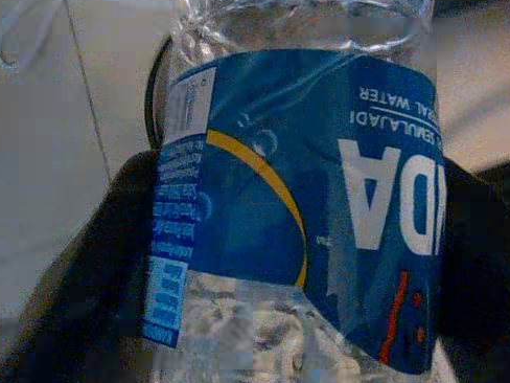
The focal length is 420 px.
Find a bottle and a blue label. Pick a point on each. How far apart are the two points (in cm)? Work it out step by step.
Bottle: at (300, 205), depth ~ 5.9 cm
Blue label: at (302, 176), depth ~ 5.9 cm
Gap across the image ~ 0.4 cm
Depth gap = 5.9 - 5.9 = 0.0 cm
Total distance = sqrt(gap across the image**2 + depth gap**2) = sqrt(0.4**2 + 0.0**2) = 0.4 cm
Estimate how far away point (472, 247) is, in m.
0.060
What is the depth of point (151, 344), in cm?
6.5
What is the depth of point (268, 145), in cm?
6.1
